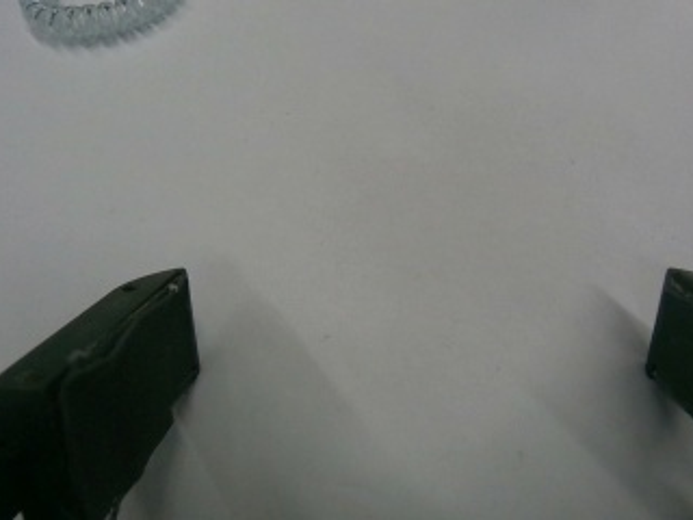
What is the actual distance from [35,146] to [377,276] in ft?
0.320

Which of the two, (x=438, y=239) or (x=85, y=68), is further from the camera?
(x=85, y=68)

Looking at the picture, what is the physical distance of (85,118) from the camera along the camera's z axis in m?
0.133

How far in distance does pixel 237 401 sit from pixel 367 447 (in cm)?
2.8

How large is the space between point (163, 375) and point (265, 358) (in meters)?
0.028

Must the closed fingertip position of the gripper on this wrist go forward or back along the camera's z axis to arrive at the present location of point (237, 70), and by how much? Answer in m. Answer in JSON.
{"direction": "forward", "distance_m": 0.027}

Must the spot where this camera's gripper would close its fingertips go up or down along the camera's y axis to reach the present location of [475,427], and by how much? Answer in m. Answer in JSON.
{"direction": "down", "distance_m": 0.027}

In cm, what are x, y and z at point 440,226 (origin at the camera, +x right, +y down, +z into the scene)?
(2.3, -0.8, 11.2)

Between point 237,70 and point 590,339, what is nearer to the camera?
point 590,339

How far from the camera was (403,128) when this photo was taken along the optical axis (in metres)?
0.126

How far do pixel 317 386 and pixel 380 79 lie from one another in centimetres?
8.7

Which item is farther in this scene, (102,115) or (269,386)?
(102,115)

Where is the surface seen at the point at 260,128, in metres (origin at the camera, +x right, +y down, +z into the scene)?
(-0.023, -0.035, 0.128)

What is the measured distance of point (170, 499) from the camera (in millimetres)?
91

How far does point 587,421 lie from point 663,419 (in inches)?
0.62

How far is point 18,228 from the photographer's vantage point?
4.66 inches

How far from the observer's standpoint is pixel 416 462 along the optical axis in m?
0.091

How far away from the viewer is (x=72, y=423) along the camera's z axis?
58 mm

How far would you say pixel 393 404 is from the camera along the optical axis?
0.096 m

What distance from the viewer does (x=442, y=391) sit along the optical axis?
0.096m

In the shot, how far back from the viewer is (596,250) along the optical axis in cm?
10.7

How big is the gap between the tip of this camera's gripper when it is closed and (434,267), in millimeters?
7

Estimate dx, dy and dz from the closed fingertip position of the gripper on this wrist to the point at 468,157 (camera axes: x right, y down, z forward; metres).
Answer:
(0.015, -0.033, 0.009)

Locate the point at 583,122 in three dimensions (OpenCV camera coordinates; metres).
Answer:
(0.064, -0.037, 0.123)
